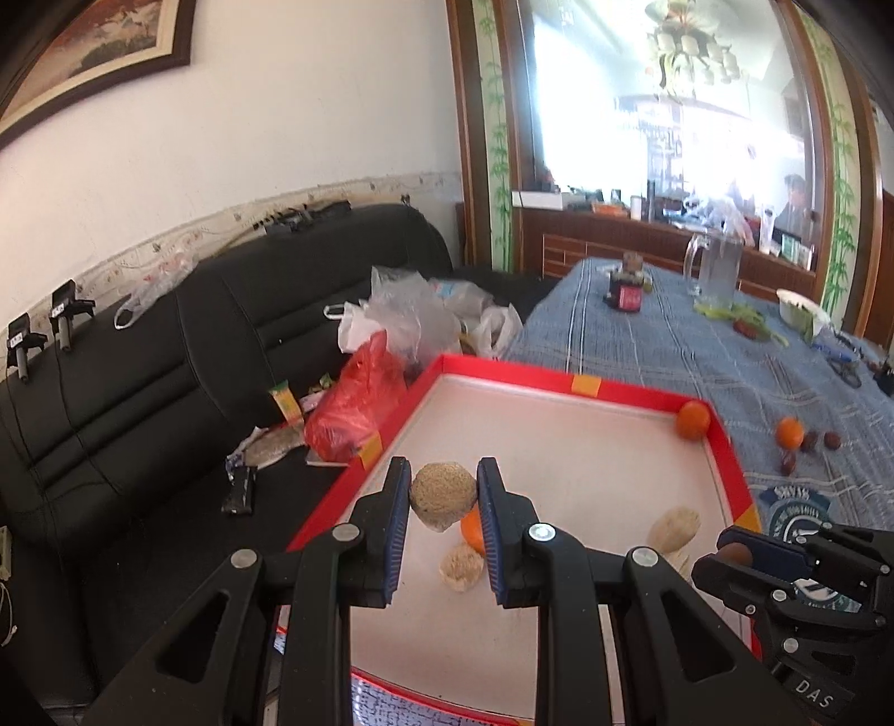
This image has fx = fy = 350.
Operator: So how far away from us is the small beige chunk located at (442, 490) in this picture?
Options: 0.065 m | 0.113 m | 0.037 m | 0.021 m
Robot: 0.113 m
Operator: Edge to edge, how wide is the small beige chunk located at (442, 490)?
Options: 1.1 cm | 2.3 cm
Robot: 2.3 cm
